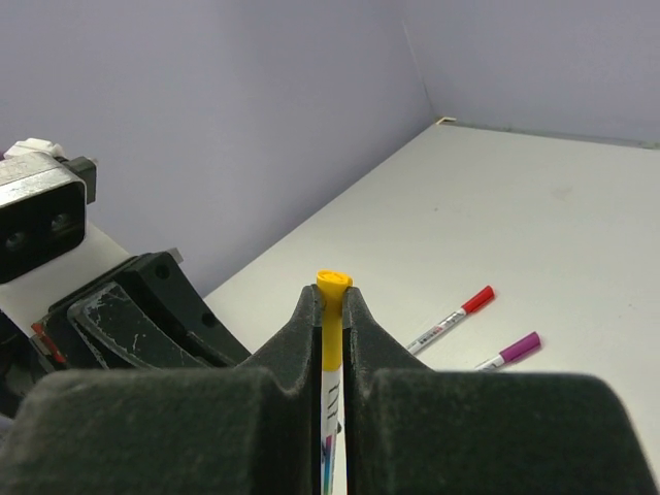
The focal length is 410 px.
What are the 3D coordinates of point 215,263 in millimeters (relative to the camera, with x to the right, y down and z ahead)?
(-230, 20, 765)

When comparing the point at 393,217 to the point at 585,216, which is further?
the point at 393,217

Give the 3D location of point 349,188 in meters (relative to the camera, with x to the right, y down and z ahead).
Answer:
(0.025, -0.135, 0.845)

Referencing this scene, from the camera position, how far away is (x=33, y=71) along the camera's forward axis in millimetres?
538

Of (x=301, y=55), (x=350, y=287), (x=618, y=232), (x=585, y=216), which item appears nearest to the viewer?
(x=350, y=287)

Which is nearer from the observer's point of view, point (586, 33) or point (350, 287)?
point (350, 287)

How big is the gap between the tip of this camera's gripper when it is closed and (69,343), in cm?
11.1

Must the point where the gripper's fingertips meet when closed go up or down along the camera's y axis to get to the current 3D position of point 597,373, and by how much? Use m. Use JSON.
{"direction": "down", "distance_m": 0.090}

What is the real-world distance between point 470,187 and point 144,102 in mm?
521

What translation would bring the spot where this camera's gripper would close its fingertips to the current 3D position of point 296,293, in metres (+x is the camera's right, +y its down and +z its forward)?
(-0.061, 0.047, 0.478)

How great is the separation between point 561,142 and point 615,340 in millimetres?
368

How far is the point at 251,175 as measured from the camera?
73.8cm

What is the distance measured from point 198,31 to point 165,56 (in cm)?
6.4

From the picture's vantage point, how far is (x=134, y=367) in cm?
16.9

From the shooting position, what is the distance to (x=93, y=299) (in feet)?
0.555

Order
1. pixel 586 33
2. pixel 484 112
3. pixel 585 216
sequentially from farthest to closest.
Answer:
pixel 484 112 → pixel 586 33 → pixel 585 216

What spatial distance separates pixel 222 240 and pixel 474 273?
46.5 cm

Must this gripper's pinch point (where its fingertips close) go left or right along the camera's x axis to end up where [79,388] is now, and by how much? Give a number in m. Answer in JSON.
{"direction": "left", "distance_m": 0.021}

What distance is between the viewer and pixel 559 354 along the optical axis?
378 mm

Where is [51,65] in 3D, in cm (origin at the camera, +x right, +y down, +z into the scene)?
(-39.0, -25.6, 54.5)

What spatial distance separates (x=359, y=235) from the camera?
670 millimetres

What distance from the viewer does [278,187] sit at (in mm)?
772

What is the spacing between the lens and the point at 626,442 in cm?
3.2

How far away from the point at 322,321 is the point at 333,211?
66.0 centimetres

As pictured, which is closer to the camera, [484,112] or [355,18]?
[355,18]

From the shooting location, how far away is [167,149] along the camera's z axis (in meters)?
0.655

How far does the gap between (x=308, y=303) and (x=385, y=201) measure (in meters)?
0.606
